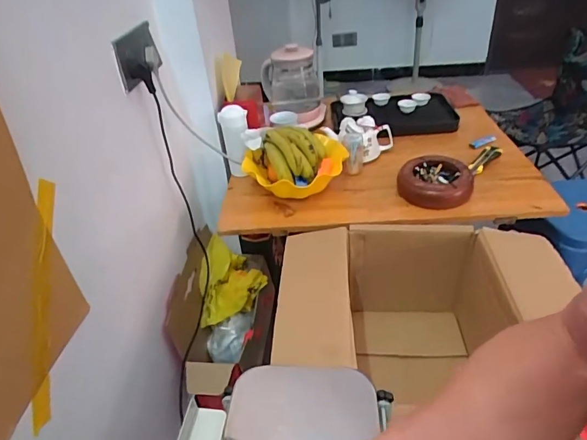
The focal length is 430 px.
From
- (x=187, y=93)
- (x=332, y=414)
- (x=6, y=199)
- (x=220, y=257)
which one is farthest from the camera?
(x=220, y=257)

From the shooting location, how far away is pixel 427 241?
2.932ft

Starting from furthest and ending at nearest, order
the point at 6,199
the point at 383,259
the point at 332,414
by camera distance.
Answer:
the point at 383,259, the point at 6,199, the point at 332,414

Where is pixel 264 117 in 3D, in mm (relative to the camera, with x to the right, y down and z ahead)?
(-81, -286, 1204)

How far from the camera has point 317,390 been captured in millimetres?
481

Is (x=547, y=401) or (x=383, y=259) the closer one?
(x=547, y=401)

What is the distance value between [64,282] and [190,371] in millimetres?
449

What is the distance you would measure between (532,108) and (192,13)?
161.8 cm

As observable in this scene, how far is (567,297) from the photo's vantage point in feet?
2.77

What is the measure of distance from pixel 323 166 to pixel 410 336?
0.44 metres

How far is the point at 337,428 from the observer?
0.47m

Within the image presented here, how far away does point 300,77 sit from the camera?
1271mm

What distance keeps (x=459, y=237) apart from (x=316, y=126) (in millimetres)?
605

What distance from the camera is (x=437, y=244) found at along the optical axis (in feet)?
2.95

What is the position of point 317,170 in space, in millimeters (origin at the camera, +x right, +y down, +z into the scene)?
(59, -121, 1058)

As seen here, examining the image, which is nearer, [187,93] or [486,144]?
[187,93]

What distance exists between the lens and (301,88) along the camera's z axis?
1274 mm

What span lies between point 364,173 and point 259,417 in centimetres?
75.5

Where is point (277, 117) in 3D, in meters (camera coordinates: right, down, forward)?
(-0.043, -0.279, 1.175)

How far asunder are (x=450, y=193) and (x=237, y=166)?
1.646 ft

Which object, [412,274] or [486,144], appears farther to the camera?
[486,144]

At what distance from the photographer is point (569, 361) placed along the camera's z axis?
13.43 inches

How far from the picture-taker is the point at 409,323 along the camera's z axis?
99.2cm
